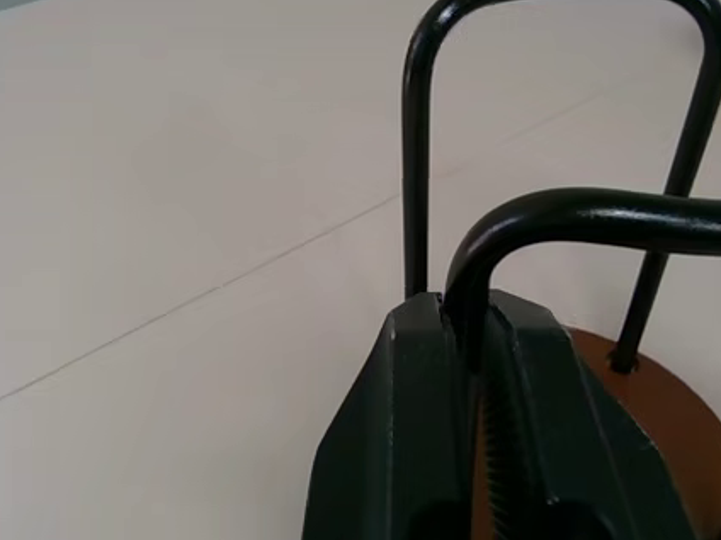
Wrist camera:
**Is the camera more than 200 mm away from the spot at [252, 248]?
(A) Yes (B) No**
A

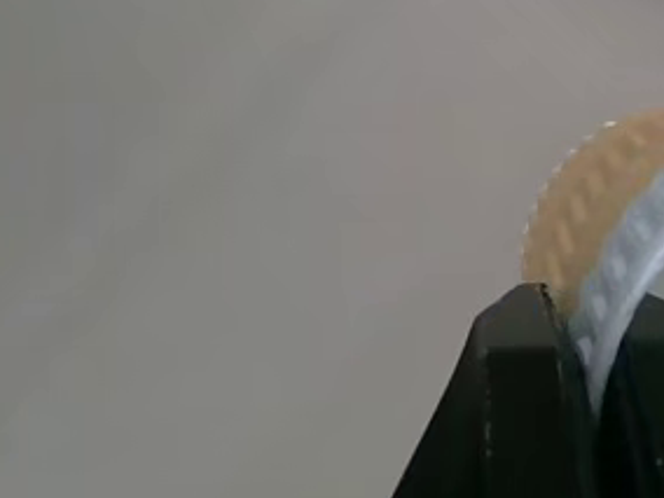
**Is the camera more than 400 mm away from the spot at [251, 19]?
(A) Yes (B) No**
B

